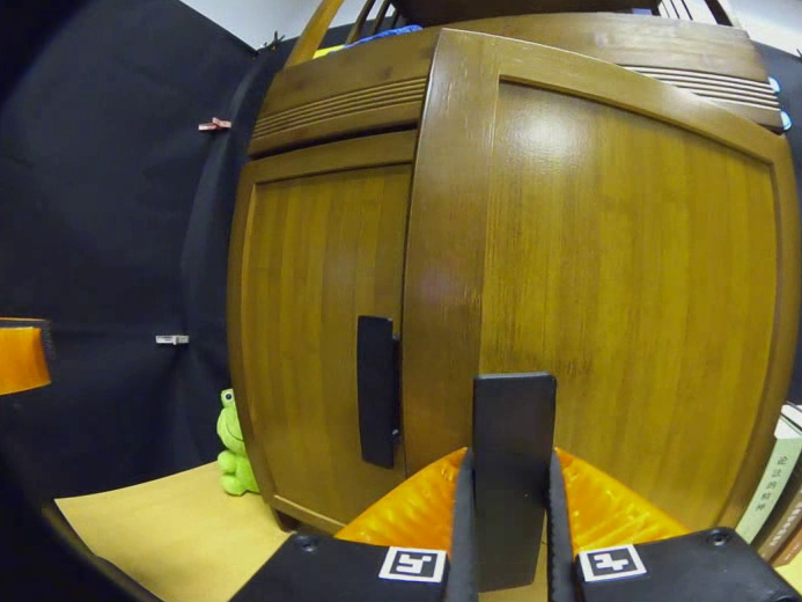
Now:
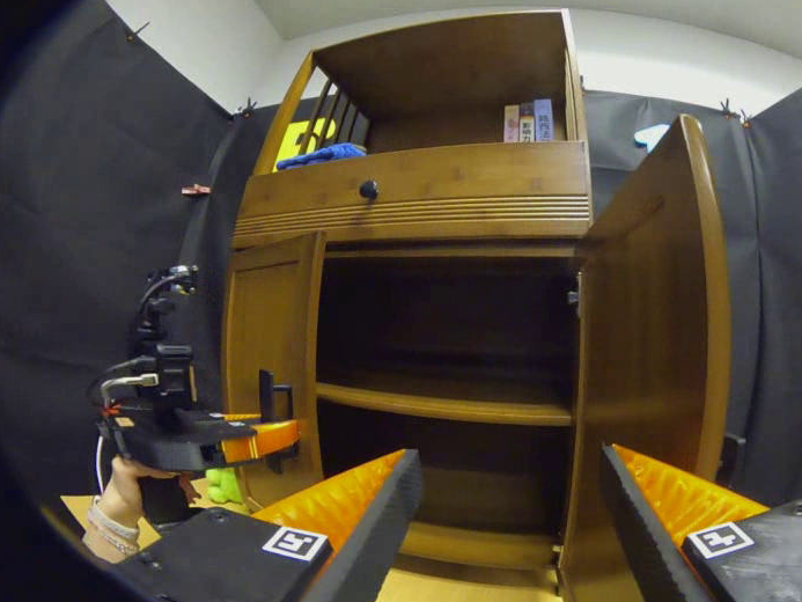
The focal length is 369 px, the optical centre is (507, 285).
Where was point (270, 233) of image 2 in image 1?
[305, 125]
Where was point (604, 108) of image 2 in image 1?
hidden
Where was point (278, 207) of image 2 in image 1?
[318, 93]
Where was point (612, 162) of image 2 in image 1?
hidden
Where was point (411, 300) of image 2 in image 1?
hidden
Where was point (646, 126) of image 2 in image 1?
hidden
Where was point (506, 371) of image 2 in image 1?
hidden
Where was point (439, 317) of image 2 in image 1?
hidden
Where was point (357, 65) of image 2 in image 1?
out of view
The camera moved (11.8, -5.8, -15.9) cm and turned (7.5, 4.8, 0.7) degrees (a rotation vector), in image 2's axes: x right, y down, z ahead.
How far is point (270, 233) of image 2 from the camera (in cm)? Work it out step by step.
In image 1: (305, 125)
Lens distortion: too large to triangulate
Depth by eye ≈ 48.6 cm
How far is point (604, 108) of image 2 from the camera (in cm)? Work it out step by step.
In image 1: hidden, so can't triangulate
Depth by eye ≈ 106.4 cm
